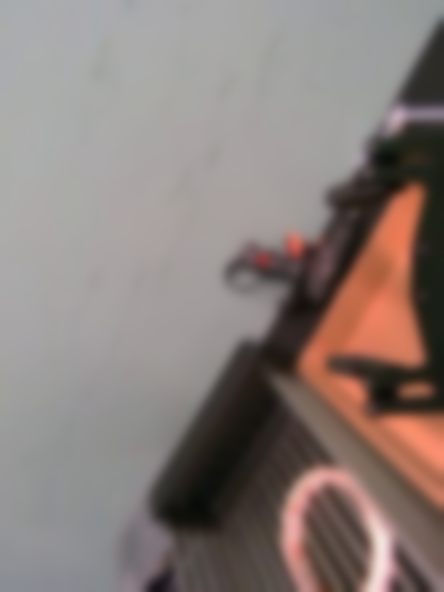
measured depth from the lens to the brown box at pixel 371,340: 331 mm
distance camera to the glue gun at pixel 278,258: 382 mm
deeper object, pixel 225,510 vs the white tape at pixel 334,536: pixel 225,510
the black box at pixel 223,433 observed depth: 348 mm
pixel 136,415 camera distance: 441 mm
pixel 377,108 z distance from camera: 404 mm
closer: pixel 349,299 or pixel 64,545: pixel 349,299
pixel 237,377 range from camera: 332 mm
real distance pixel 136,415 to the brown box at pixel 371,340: 286 mm
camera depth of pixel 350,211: 389 mm
